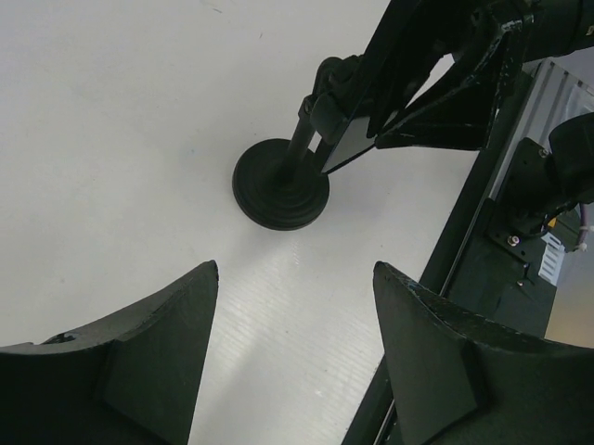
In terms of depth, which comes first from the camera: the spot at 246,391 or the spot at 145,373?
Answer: The spot at 145,373.
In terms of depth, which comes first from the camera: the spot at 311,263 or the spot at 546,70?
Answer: The spot at 311,263.
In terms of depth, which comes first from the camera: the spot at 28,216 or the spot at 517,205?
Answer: The spot at 28,216.
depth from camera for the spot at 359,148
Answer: About 28.5 cm.
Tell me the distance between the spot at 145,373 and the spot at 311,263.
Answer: About 32.5 cm.
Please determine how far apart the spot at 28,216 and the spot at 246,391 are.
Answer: About 26.8 cm.
